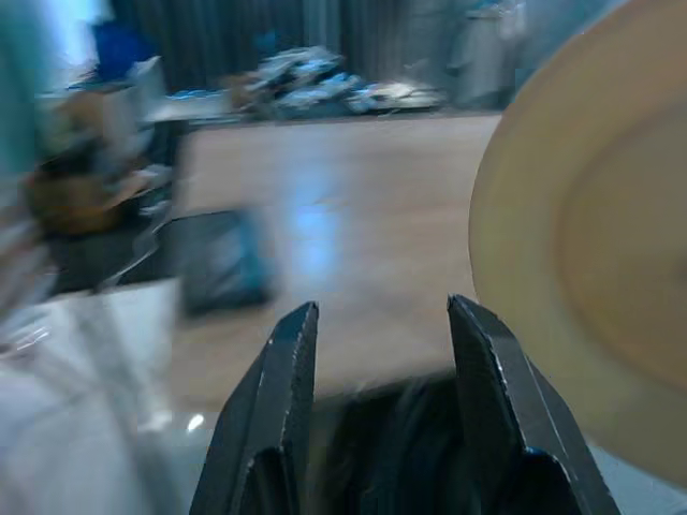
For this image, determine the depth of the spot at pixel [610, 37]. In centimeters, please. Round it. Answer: About 17 cm.
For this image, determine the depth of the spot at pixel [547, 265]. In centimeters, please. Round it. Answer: About 20 cm.
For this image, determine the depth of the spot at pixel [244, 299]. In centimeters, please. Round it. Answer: About 31 cm.
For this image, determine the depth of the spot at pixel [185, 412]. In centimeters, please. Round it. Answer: About 24 cm.
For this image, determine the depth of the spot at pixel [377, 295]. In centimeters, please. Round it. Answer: About 33 cm.
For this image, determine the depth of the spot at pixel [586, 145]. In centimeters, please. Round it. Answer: About 19 cm.
